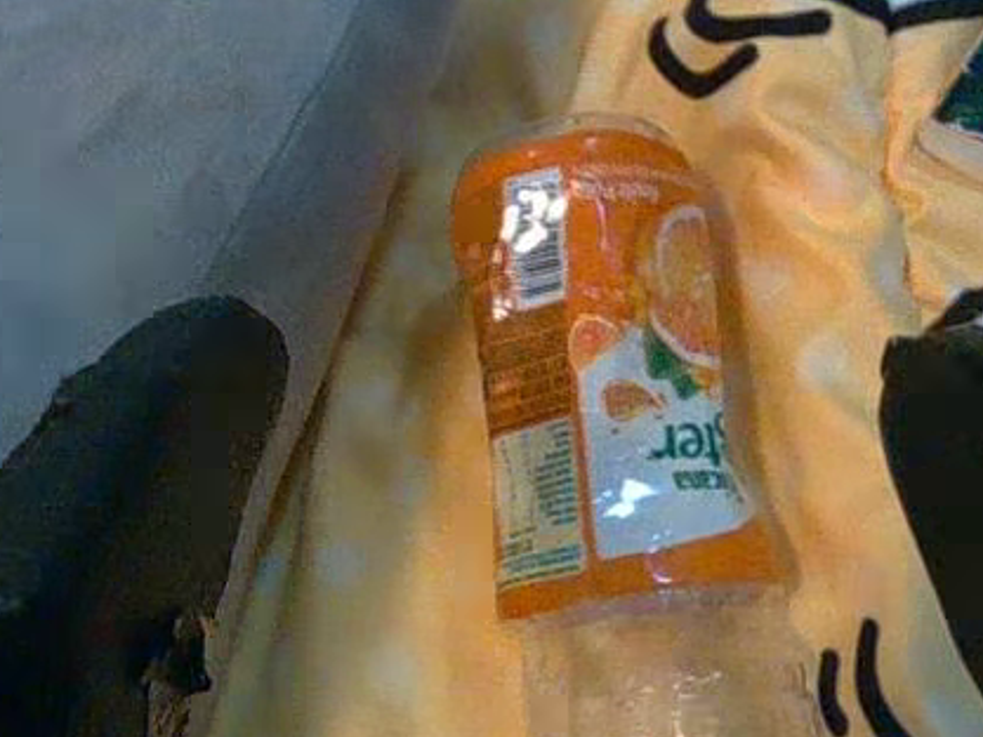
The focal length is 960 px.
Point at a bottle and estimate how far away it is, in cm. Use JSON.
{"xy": [625, 422], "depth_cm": 18.1}
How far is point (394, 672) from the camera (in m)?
0.199
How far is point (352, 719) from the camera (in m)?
0.197
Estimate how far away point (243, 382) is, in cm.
9.2
